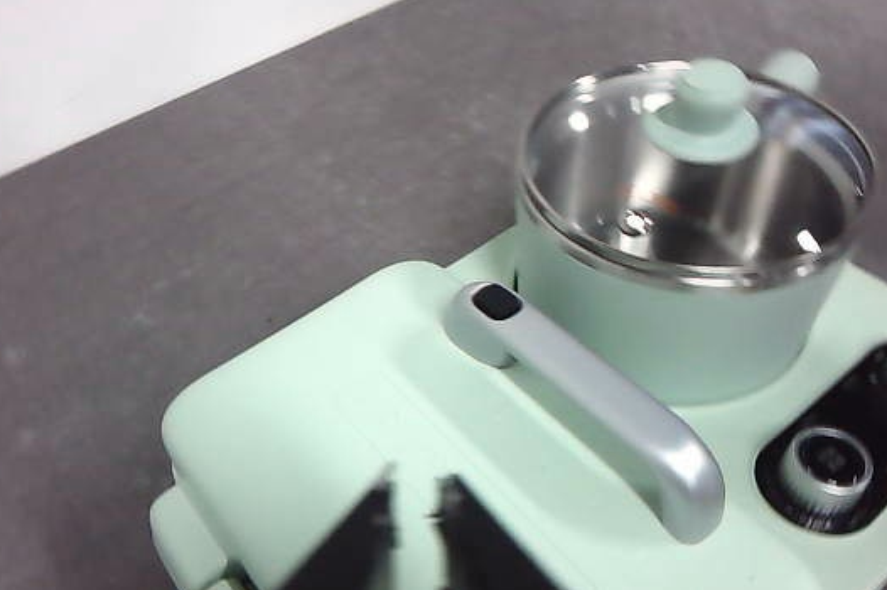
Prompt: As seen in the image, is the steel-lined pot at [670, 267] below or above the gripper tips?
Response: above

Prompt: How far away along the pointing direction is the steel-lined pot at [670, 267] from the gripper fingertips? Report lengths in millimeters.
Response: 193

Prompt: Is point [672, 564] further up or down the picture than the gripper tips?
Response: down

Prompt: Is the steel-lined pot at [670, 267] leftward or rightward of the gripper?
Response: right

